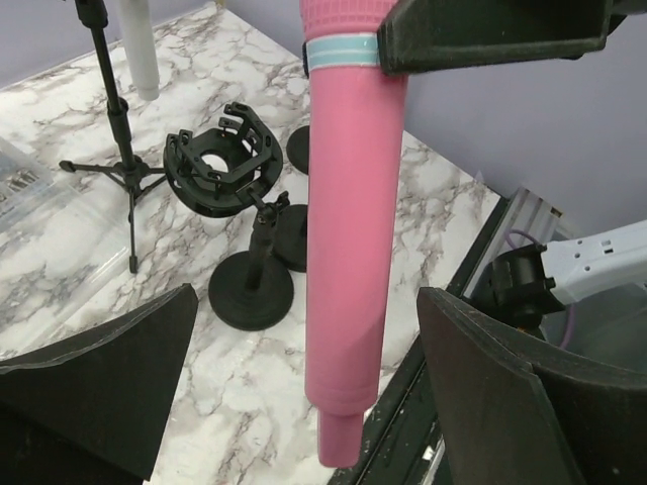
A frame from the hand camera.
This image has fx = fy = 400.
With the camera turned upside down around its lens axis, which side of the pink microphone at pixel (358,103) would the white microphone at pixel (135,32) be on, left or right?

right

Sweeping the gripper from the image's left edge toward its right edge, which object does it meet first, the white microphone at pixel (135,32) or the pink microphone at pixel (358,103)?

the white microphone

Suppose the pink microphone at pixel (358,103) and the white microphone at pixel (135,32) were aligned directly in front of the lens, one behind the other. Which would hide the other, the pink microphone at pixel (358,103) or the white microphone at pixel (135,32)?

the pink microphone

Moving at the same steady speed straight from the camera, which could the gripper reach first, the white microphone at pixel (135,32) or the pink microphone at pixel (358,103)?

the pink microphone

